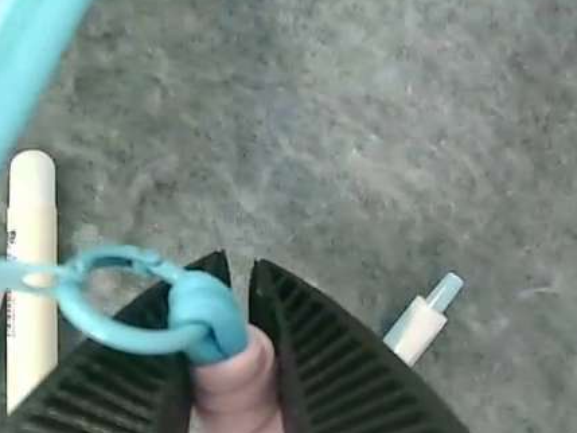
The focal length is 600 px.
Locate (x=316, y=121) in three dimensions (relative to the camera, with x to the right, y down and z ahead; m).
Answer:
(0.008, -0.028, 0.176)

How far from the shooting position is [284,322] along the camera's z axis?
0.114 meters

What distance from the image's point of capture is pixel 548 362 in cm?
18.3

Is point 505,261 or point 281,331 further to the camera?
point 505,261

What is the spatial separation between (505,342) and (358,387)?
0.331 ft

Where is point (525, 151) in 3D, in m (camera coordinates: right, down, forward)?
(0.072, -0.020, 0.183)

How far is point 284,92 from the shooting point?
175 mm

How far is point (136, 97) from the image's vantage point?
16.9cm

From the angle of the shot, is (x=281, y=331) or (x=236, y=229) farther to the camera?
(x=236, y=229)

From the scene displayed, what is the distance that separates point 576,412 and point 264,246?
0.345ft

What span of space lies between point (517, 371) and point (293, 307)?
9.6cm

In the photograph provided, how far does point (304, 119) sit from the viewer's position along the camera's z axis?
0.575ft

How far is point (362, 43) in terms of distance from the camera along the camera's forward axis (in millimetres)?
178

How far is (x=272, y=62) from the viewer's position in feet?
0.573

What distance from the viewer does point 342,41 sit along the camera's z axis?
0.582ft

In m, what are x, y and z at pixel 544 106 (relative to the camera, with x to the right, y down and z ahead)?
(0.078, -0.034, 0.184)

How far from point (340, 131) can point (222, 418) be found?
9.2cm

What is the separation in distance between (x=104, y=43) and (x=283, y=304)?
9.7 centimetres

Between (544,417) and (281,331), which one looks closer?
(281,331)

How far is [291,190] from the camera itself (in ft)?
0.572

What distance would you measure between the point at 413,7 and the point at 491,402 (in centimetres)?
11.9
